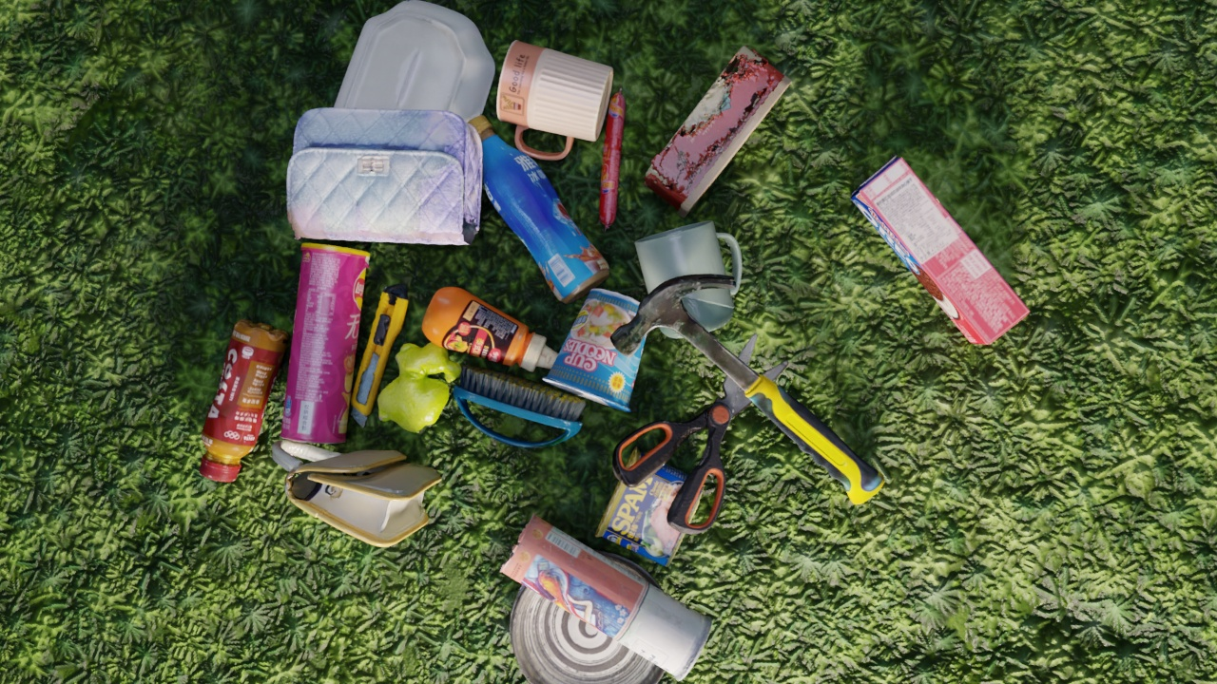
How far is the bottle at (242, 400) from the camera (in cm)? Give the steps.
Edges: (264, 324), (216, 481)
Actual span ~ 18.1 cm
Apparent span = sqrt((264 - 216)**2 + (481 - 324)**2) = 164 px
Focal length ~ 870 px
Distance = focal length * actual span / apparent span = 870 * 18.1 / 164 = 96.0 cm
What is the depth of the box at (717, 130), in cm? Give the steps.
Edges: (768, 61), (662, 197)
Actual span ~ 17.8 cm
Apparent span = sqrt((768 - 662)**2 + (197 - 61)**2) = 172 px
Distance = focal length * actual span / apparent span = 870 * 17.8 / 172 = 90.0 cm
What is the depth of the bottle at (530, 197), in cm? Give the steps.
Edges: (471, 119), (588, 290)
Actual span ~ 22.1 cm
Apparent span = sqrt((588 - 471)**2 + (290 - 119)**2) = 207 px
Distance = focal length * actual span / apparent span = 870 * 22.1 / 207 = 92.9 cm
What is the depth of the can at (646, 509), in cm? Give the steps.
Edges: (670, 466), (633, 551)
Actual span ~ 9.9 cm
Apparent span = sqrt((670 - 633)**2 + (551 - 466)**2) = 93 px
Distance = focal length * actual span / apparent span = 870 * 9.9 / 93 = 92.6 cm
